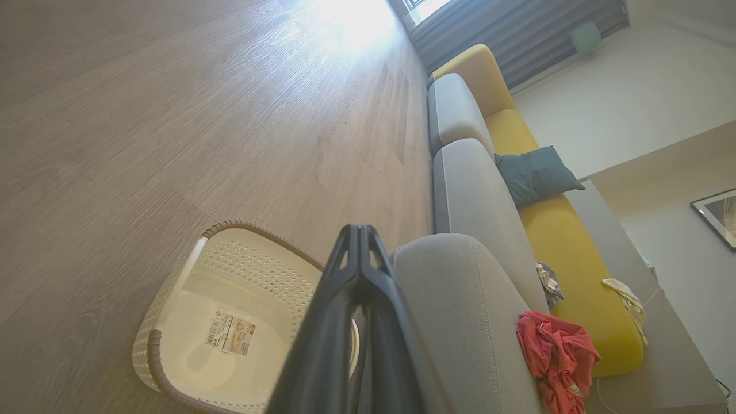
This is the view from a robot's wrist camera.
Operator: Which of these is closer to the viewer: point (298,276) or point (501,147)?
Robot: Point (298,276).
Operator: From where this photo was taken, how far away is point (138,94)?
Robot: Approx. 20.3 in.
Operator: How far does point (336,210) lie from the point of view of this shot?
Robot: Approx. 34.1 in.
